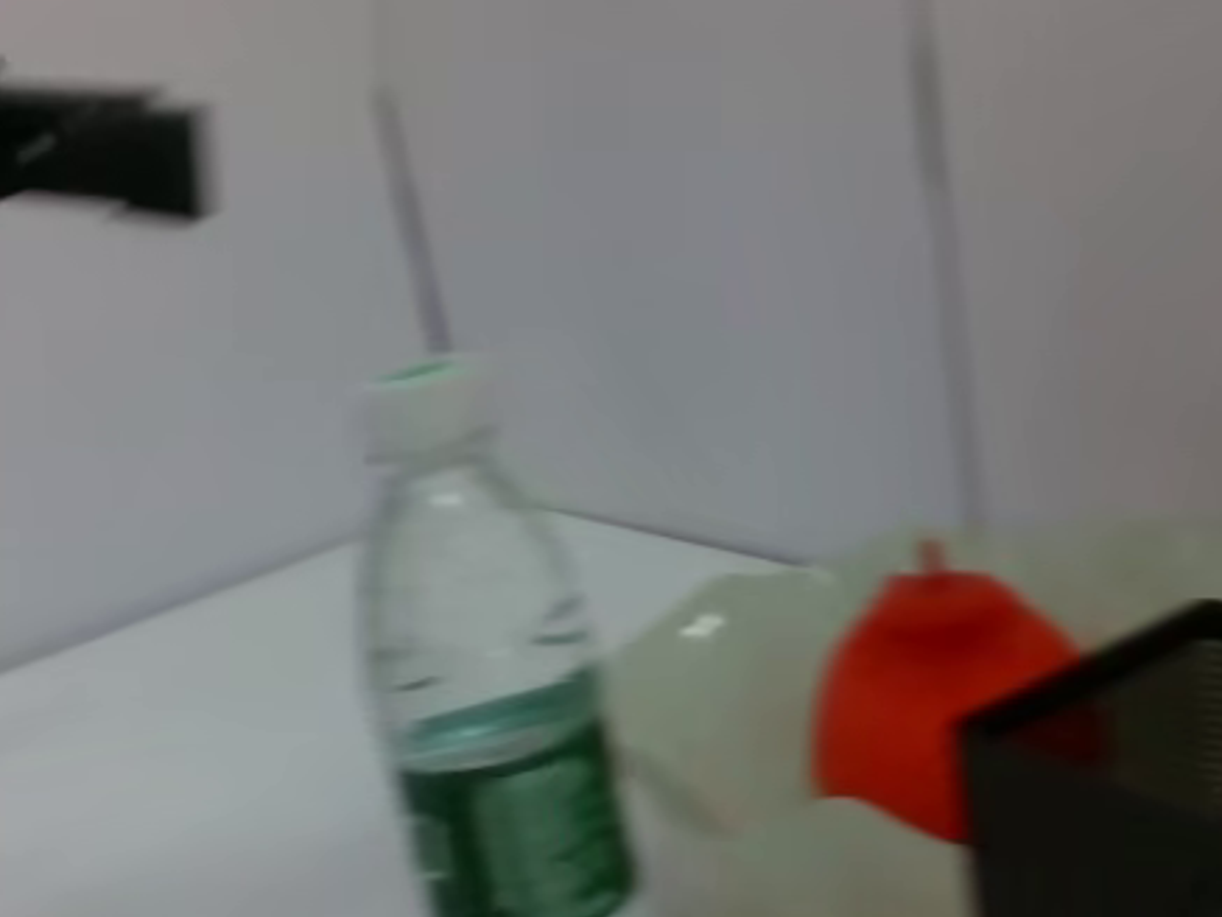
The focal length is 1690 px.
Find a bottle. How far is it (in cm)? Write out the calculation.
Position in the image: (476, 636)
Edge pixels: (383, 722), (597, 669)
Size in pixels = √((597 - 383)² + (722 - 669)²) = 220 px
Physical size ≈ 5.6 cm
Distance = focal length × physical size / size in pixels = 1690 × 5.6 / 220 = 43.0 cm
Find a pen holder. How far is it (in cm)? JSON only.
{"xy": [1203, 809], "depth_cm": 27.4}
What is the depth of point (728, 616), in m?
0.575
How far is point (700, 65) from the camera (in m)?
0.692
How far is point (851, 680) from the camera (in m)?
0.506
